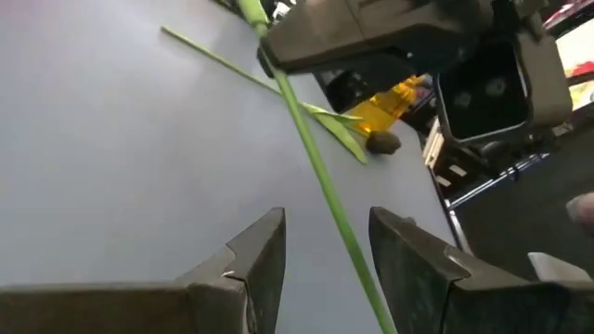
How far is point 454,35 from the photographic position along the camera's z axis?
11.5cm

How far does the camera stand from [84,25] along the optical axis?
26.7 cm

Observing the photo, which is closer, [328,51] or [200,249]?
[328,51]

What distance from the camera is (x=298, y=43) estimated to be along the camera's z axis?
101mm

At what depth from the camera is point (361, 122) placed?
0.442 m

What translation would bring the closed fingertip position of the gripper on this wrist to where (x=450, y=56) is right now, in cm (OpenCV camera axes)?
(5.8, -7.0, 2.5)

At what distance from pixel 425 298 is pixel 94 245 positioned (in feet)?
0.584

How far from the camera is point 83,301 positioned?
0.116ft

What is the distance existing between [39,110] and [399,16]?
0.228 m

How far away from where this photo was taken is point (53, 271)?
0.499 ft

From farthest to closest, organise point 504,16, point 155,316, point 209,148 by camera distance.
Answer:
1. point 209,148
2. point 504,16
3. point 155,316

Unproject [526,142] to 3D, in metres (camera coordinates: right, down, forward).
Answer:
(0.481, -0.058, 0.631)

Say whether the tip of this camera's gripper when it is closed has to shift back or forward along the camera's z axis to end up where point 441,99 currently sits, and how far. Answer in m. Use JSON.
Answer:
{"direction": "forward", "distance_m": 0.058}

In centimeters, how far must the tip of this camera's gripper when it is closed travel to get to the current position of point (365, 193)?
25.8

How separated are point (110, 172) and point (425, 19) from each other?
0.203 m

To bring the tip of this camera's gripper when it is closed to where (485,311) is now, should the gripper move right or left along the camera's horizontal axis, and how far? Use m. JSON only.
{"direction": "right", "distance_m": 0.020}

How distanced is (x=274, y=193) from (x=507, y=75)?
193 millimetres

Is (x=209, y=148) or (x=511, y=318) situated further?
(x=209, y=148)

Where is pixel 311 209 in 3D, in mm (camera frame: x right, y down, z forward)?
(11, 38, 289)

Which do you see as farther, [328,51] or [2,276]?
[2,276]

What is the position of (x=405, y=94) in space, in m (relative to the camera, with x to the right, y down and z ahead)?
(0.144, -0.104, 0.411)

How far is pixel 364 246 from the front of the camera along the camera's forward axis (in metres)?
0.299

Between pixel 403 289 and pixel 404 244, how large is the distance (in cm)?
1.2

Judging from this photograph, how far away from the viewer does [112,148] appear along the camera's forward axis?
0.692 feet

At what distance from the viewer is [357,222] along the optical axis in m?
0.317

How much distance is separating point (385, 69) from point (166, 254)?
0.167 metres

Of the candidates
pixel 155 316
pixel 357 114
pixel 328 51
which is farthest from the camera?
pixel 357 114
